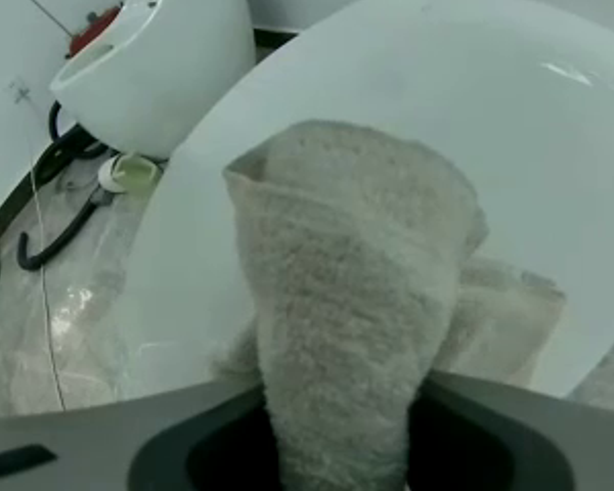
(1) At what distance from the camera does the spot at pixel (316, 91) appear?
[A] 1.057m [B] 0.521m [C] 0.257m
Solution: C
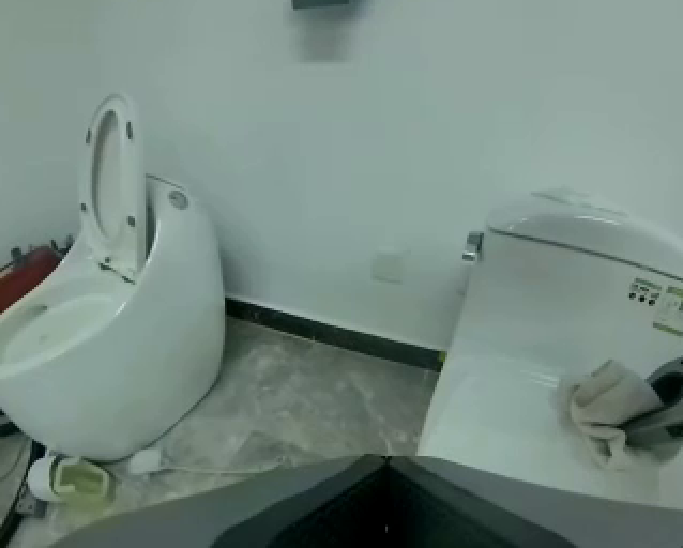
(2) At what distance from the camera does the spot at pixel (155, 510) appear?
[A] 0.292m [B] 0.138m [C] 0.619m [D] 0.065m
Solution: D
